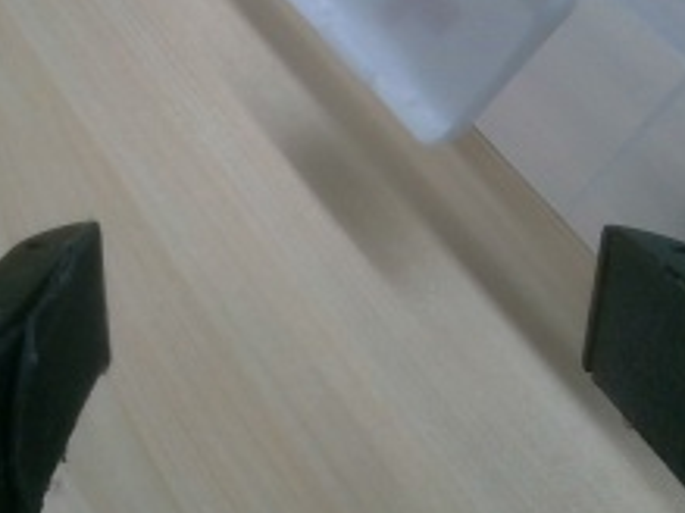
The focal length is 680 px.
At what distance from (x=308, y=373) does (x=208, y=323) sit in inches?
1.32

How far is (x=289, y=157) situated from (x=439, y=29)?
77 mm

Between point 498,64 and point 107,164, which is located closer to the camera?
point 498,64

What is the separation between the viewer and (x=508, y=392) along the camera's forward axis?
202mm

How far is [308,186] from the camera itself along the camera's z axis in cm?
21.8

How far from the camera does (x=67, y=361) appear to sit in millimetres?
82

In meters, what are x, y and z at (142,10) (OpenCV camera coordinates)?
(-0.072, -0.089, 0.235)

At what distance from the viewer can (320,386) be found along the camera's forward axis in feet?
0.660

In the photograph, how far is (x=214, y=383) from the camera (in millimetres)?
200

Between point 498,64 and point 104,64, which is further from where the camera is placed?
point 104,64

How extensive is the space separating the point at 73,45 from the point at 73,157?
0.044m

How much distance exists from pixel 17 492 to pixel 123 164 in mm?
163

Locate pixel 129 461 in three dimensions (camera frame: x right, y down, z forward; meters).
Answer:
(-0.061, 0.058, 0.193)

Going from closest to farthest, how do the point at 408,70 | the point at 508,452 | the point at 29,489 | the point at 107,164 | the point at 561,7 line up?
the point at 29,489 → the point at 561,7 → the point at 408,70 → the point at 508,452 → the point at 107,164

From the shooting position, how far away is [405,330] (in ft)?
0.676

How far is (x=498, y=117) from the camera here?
0.222 m

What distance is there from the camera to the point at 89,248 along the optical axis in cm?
8.9

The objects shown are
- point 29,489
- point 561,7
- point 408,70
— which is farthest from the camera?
point 408,70

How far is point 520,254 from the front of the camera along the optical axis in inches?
8.42

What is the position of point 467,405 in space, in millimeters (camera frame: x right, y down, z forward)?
(35, 42, 201)

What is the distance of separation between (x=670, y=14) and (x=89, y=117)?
0.175 metres

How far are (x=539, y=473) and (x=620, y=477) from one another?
0.022 metres
